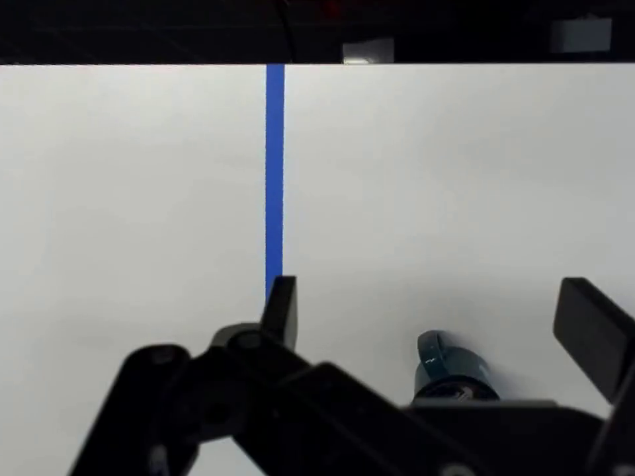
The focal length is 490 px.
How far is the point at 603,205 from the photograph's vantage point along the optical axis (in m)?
0.545

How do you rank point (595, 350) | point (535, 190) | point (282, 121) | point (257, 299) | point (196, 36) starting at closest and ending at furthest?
point (595, 350)
point (535, 190)
point (282, 121)
point (257, 299)
point (196, 36)

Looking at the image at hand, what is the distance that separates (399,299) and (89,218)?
1.468 feet

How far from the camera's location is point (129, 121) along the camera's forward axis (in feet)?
2.159

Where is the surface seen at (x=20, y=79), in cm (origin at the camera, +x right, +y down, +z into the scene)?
(-40.8, -21.8, 68.3)

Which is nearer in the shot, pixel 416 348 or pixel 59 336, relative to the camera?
pixel 416 348

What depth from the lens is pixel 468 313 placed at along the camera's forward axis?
0.602 meters

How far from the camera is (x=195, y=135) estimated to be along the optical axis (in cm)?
64.1

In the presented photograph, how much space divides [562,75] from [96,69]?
580mm

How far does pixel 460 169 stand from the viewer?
22.56 inches

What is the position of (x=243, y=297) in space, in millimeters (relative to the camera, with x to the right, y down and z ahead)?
(-101, 81, 668)

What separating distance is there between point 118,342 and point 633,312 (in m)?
0.689

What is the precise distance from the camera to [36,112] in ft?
2.255

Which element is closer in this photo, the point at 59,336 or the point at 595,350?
the point at 595,350

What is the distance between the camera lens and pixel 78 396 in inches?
30.03

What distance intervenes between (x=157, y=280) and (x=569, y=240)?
54.1 cm

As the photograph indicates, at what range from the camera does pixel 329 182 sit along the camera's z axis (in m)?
0.612

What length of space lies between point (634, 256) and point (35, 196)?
79.1 cm

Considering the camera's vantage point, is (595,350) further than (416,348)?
No

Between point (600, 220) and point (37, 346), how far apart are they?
0.807 meters

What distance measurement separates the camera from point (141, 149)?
26.05 inches

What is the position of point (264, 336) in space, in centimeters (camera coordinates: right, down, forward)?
(-1.3, 2.4, 11.8)

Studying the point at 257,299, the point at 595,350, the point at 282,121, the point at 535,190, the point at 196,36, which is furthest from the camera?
the point at 196,36
